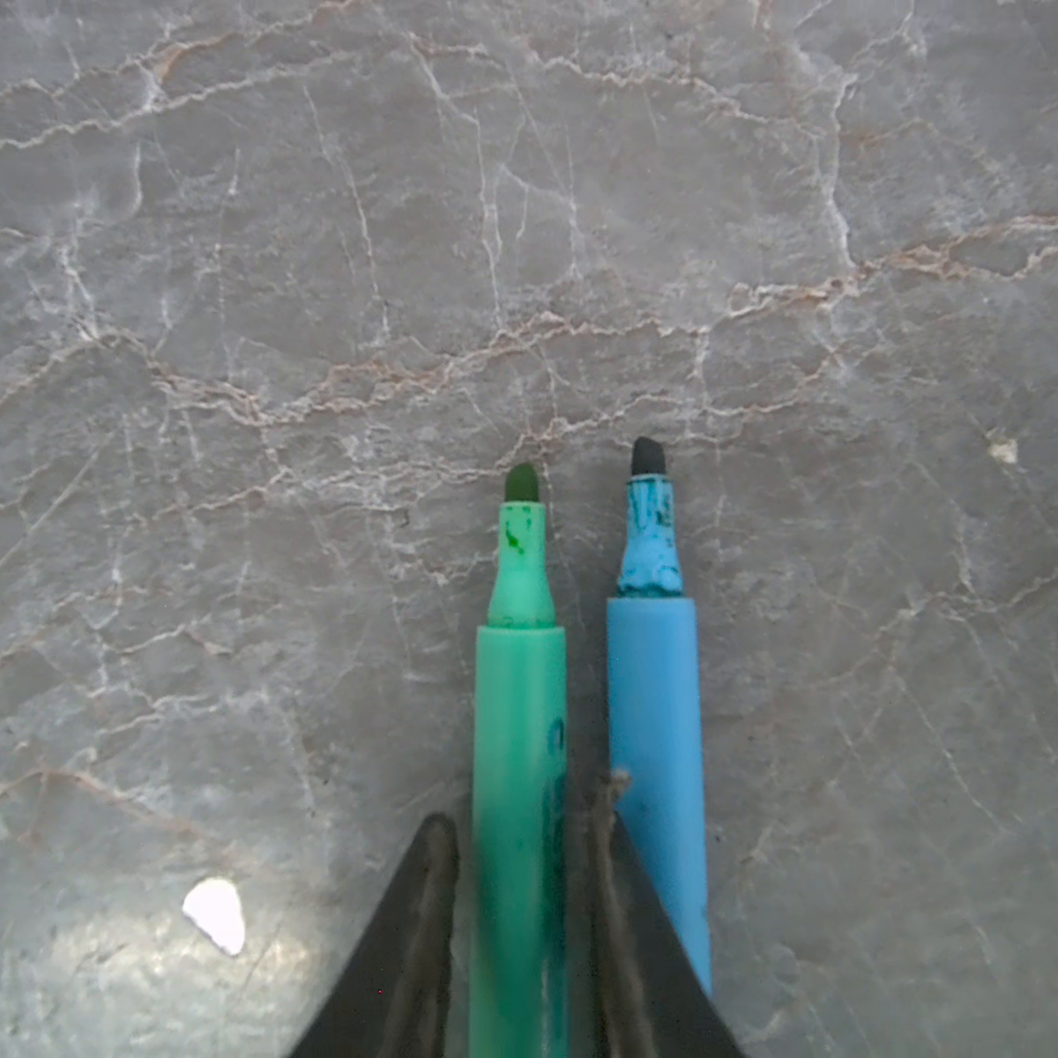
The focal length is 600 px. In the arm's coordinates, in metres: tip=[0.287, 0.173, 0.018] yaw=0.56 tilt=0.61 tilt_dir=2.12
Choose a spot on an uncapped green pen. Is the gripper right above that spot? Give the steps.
Uncapped green pen: pixel (519, 715)
Where the gripper would land: (511, 849)
Gap right in the image ≈ 0.002 m
Gap up in the image ≈ 0.020 m
Image right, in the arm's axes = (cos(yaw), sin(yaw)) = (cos(0.56), sin(0.56)) = (0.847, 0.531)
Image up, in the arm's axes = (-sin(yaw), cos(yaw)) = (-0.531, 0.847)
Move = gap right × image right + gap up × image up = 0.002 × (0.847, 0.531) + 0.020 × (-0.531, 0.847) = (-0.009, 0.018) m
New position = tip + move = (0.287, 0.173) + (-0.009, 0.018) = (0.278, 0.191) m
Length of the move = √((-0.009)² + 0.018²) = 0.02012 m
Lined up (within 0.02 m)? 0.02012 ≥ 0.02, so no
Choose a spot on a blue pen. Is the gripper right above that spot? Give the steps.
Blue pen: pixel (653, 715)
Where the gripper would land: (511, 849)
Gap right in the image ≈ 0.022 m
Gap up in the image ≈ 0.019 m
Image right, in the arm's axes = (cos(yaw), sin(yaw)) = (cos(0.56), sin(0.56)) = (0.847, 0.531)
Image up, in the arm's axes = (-sin(yaw), cos(yaw)) = (-0.531, 0.847)
Move = gap right × image right + gap up × image up = 0.022 × (0.847, 0.531) + 0.019 × (-0.531, 0.847) = (0.009, 0.028) m
New position = tip + move = (0.287, 0.173) + (0.009, 0.028) = (0.296, 0.201) m
Length of the move = √(0.009² + 0.028²) = 0.029 m
Lined up (within 0.02 m)? 0.029 ≥ 0.02, so no
